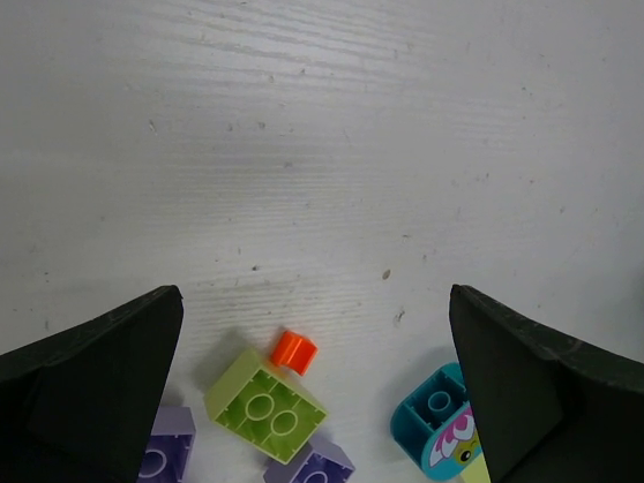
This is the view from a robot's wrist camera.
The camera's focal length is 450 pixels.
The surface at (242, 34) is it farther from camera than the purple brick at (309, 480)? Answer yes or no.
No
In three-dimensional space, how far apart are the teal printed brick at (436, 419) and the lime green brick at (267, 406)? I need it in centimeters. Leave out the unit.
10.3
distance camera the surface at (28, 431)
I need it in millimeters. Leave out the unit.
77
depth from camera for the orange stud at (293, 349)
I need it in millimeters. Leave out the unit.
218
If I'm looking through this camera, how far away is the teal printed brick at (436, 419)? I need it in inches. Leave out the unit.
9.7
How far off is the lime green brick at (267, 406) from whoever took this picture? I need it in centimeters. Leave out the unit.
20.0
